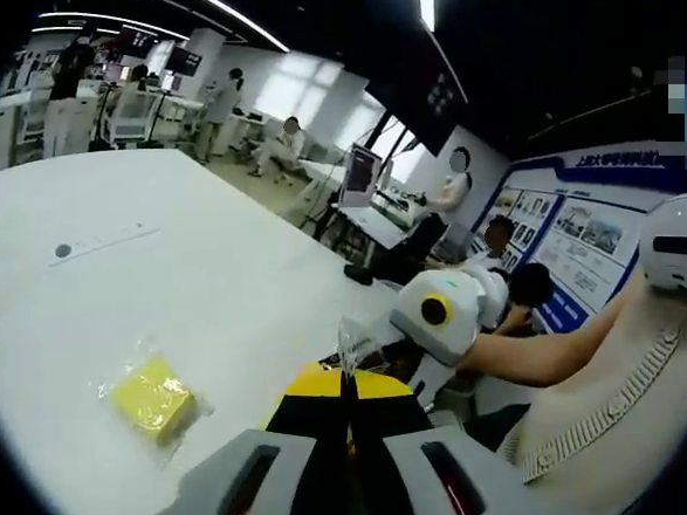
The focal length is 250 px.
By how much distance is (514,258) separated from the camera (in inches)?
88.21

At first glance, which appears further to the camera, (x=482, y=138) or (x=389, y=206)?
(x=482, y=138)

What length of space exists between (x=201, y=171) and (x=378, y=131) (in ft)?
2.465

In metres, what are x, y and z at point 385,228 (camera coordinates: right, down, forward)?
(0.176, -0.120, 1.022)

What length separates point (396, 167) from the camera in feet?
14.384

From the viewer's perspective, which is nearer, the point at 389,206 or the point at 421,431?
the point at 421,431

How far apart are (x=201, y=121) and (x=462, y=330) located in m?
4.063

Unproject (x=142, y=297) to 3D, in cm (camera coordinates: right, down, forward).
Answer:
(-33.7, 6.8, 30.9)

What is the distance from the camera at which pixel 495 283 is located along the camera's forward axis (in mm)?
178

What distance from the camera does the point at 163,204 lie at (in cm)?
54.5

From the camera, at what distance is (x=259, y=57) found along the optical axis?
163.57 inches

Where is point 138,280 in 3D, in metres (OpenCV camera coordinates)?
(-0.366, 0.042, 0.330)

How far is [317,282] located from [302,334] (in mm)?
197

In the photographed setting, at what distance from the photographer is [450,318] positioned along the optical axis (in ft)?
0.555

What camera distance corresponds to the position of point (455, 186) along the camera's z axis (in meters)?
2.070

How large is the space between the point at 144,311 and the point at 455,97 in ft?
4.160

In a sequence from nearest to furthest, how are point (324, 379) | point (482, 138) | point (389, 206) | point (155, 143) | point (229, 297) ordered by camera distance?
point (324, 379) < point (229, 297) < point (389, 206) < point (155, 143) < point (482, 138)

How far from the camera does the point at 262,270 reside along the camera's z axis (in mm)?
558

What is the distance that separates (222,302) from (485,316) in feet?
1.360

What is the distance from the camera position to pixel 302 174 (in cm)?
439.5

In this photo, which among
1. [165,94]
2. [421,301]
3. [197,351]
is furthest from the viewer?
[165,94]

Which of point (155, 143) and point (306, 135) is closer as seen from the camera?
point (155, 143)

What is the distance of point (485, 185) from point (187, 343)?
4787mm
